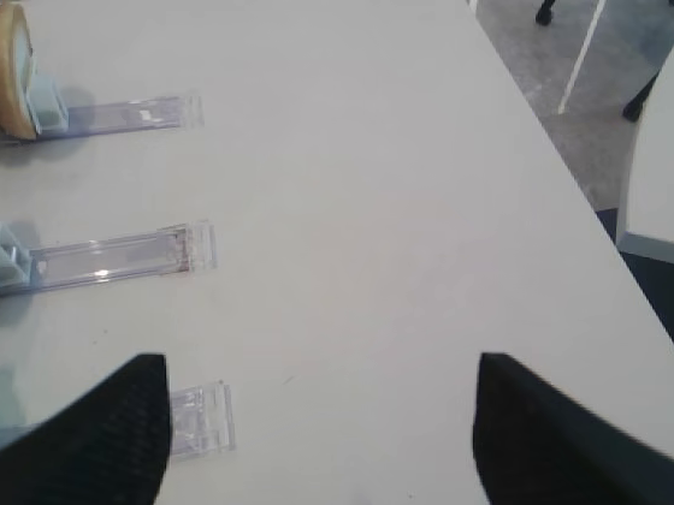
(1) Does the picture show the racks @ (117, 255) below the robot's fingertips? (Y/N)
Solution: N.
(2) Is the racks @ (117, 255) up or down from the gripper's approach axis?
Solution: In the gripper's frame, the vertical direction toward the racks @ (117, 255) is down.
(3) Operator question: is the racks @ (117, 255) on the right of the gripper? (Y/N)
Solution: N
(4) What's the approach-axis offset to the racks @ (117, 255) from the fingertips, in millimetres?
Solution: Along where the gripper points, the separation between its tips and the racks @ (117, 255) is 272 mm.
